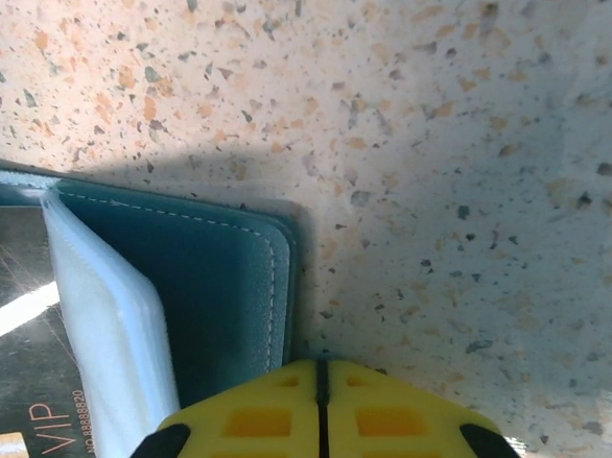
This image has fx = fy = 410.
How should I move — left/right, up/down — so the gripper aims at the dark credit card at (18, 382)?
Left 0.082m, down 0.013m

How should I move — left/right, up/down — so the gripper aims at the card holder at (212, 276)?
Left 0.023m, up 0.025m

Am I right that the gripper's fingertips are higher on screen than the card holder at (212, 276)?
No

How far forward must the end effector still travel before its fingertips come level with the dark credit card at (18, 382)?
0.011m

